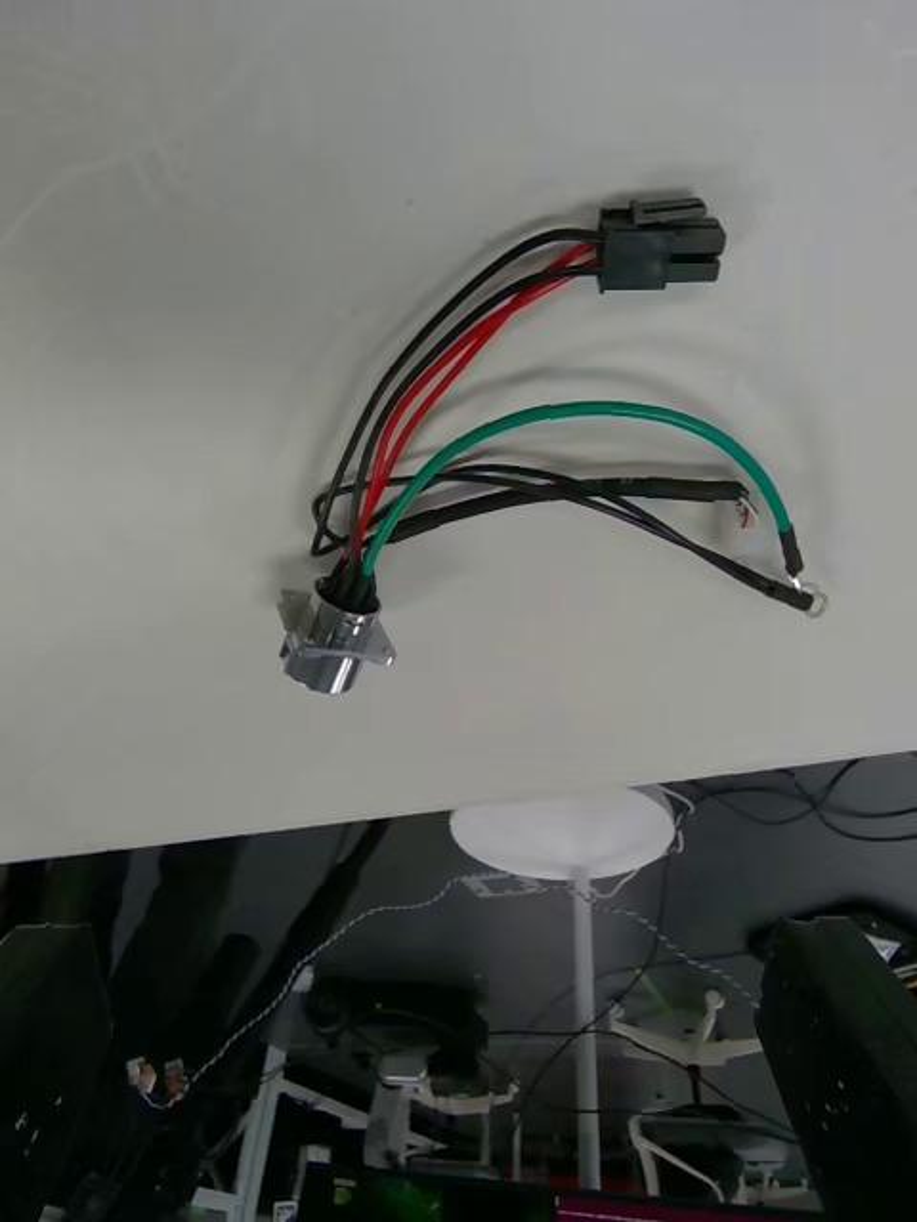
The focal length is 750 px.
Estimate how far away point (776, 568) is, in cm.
20.0
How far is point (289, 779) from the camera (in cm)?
30.0
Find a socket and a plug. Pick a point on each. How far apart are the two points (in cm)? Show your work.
Socket: pixel (333, 638), depth ~ 22.5 cm
Plug: pixel (660, 247), depth ~ 14.4 cm
Offset across the image ~ 11.0 cm
Depth offset = 22.5 - 14.4 = 8.1 cm
Distance = sqrt(offset across the image**2 + depth offset**2) = sqrt(11.0**2 + 8.1**2) = 13.7 cm
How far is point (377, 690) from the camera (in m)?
0.254
